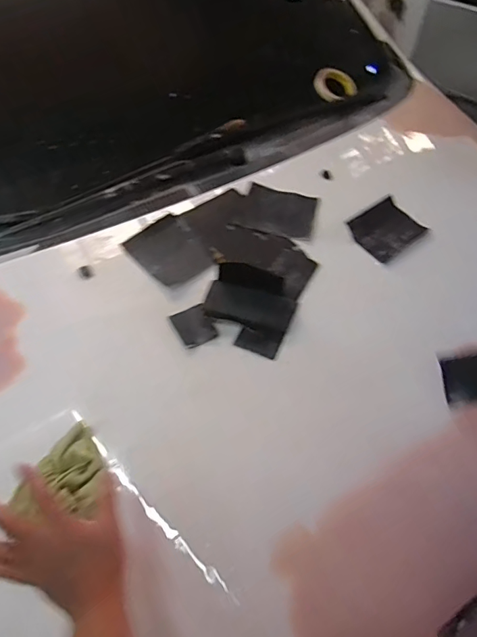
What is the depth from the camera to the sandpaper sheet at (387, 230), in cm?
86.7
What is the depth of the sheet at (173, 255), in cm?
78.7
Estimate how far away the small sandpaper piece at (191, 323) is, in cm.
70.6
